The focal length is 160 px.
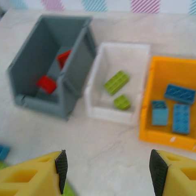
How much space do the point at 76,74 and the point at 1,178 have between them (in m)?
0.33

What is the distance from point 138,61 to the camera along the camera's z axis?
0.40 m

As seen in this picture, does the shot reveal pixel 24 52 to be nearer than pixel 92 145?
No

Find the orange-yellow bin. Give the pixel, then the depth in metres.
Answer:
[168,139], 0.303 metres

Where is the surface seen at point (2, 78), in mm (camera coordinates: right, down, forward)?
(-316, -64, 542)

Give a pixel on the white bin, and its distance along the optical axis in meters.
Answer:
(111, 112), 0.351 meters

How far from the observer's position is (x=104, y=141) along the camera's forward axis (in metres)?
0.37

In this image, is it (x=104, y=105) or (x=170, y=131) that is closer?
(x=170, y=131)

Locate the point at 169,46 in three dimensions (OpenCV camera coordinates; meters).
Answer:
(0.201, -0.144, 0.439)

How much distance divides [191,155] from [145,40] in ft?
1.08

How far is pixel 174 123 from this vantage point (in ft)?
1.07

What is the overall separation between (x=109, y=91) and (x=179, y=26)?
0.29 m

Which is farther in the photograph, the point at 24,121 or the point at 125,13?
the point at 125,13

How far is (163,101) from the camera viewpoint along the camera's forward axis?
36.0 centimetres

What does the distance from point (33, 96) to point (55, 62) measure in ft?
0.41

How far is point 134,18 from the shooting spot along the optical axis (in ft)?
1.69

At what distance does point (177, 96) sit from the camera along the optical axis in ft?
1.16

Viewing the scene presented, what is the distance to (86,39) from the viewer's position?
0.40 m

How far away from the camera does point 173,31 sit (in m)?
0.46

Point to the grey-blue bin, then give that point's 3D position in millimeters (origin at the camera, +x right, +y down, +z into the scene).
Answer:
[30, 61], at (-177, -96, 428)
